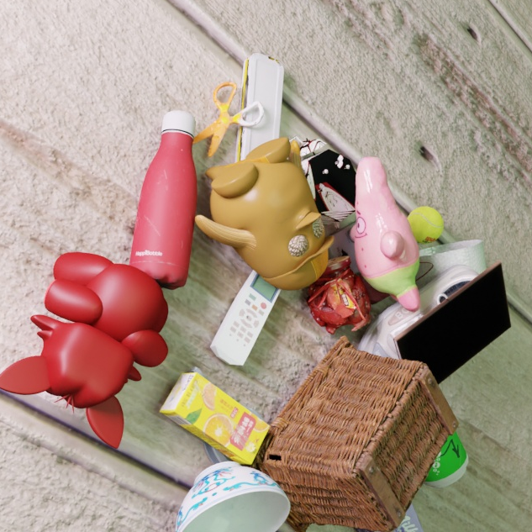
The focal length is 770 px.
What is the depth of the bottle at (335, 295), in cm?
115.9
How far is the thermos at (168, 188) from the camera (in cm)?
100.7
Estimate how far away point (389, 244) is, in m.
1.105
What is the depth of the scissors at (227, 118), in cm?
111.0
